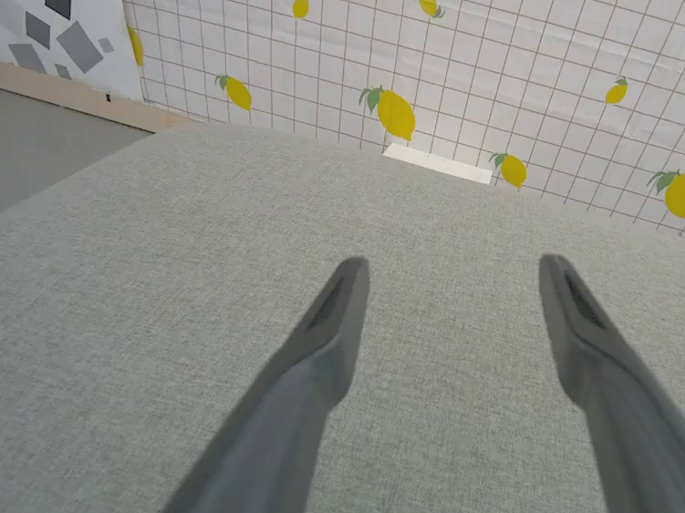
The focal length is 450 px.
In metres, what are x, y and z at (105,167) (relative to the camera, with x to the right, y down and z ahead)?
(-0.173, -0.067, 0.366)

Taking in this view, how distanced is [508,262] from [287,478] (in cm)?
23.9

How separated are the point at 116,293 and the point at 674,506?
0.25m

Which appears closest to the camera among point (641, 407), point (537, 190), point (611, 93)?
point (641, 407)

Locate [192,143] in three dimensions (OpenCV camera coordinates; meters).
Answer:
(-0.122, -0.095, 0.396)

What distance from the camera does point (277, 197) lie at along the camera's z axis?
323mm

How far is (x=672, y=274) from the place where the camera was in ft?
0.92

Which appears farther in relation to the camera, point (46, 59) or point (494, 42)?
point (46, 59)

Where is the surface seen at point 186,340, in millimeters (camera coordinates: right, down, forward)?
(-70, 38, 222)

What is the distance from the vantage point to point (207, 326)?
22.8 centimetres

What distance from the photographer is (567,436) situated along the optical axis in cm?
18.3

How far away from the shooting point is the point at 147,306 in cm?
23.9

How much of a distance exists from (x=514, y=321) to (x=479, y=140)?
66.5 cm

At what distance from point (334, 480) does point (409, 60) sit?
2.512ft

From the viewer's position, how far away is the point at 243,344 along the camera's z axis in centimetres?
22.0

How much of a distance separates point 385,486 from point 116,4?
1.07m

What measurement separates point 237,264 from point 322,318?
0.18 meters

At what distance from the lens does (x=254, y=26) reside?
86.2 cm

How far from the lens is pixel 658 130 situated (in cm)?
68.2

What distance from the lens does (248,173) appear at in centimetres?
35.1

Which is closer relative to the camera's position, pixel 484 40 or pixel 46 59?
pixel 484 40

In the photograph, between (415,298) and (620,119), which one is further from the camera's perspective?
(620,119)

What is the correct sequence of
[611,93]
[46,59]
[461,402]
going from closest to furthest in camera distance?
[461,402] < [611,93] < [46,59]
